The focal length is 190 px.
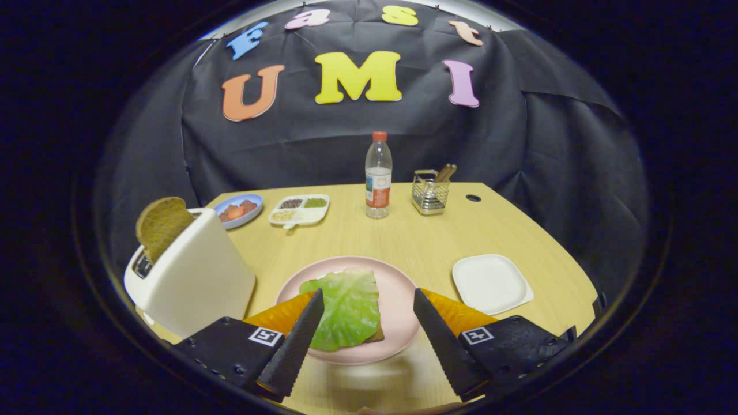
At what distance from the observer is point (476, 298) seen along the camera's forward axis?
22.6 cm

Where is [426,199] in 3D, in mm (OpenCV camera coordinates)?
(136, -37, 471)

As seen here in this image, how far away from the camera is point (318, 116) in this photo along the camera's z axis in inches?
24.87

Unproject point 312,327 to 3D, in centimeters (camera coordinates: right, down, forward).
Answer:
(-4.3, 9.1, 9.8)

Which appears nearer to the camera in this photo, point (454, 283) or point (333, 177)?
point (454, 283)

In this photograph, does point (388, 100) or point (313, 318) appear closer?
point (313, 318)

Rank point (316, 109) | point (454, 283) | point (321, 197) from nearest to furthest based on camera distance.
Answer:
point (454, 283)
point (321, 197)
point (316, 109)

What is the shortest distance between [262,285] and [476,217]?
555 millimetres

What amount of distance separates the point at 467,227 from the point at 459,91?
2.335 feet

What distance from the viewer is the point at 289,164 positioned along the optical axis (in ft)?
2.311

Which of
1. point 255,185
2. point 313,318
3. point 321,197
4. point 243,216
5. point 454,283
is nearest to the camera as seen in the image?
point 313,318

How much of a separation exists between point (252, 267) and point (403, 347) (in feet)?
1.014

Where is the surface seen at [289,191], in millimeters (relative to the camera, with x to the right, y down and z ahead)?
(-323, -89, 651)

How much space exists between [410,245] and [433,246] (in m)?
0.049

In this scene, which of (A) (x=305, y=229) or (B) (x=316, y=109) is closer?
(A) (x=305, y=229)

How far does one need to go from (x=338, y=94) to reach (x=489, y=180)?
2.858ft

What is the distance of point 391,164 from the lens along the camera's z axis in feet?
1.355

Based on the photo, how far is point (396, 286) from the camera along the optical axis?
0.259 meters

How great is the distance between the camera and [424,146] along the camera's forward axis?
754 millimetres

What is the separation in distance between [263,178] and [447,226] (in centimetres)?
75.2

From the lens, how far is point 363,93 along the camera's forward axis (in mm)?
607

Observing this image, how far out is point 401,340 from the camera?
0.560ft

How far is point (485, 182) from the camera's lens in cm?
84.5
